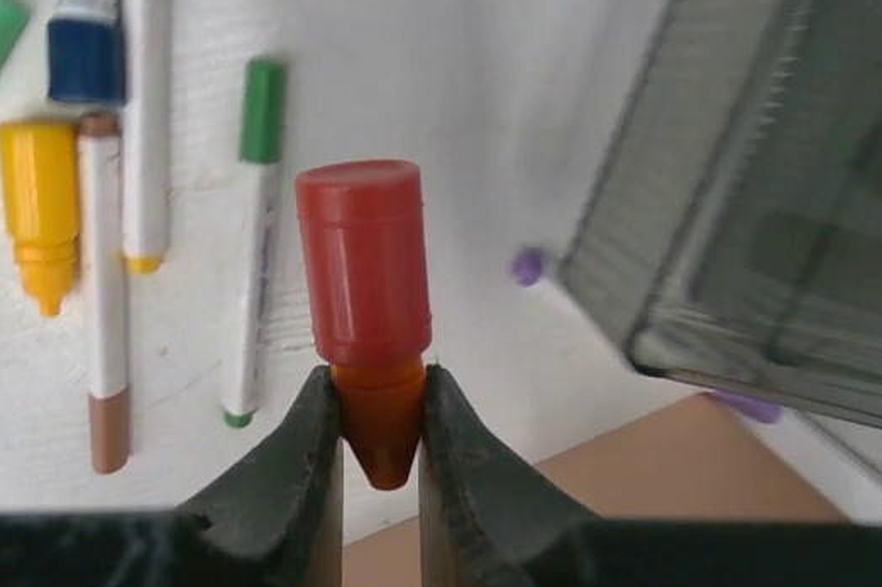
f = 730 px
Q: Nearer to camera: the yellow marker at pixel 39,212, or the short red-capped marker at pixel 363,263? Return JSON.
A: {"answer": "short red-capped marker"}
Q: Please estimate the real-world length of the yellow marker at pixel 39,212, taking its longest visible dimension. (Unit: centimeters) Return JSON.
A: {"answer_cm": 6.1}
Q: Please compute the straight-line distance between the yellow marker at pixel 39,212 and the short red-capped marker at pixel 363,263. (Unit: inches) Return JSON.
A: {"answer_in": 5.7}
